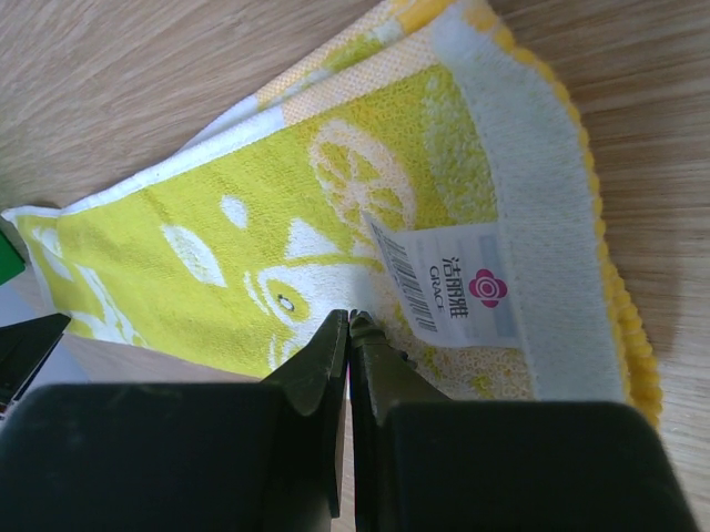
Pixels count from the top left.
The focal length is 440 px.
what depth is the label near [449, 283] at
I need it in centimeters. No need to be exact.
11
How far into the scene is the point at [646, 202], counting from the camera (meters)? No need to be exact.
0.09
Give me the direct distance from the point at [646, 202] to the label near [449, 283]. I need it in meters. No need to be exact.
0.05
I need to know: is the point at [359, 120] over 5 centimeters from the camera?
yes
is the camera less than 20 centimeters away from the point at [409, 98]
yes
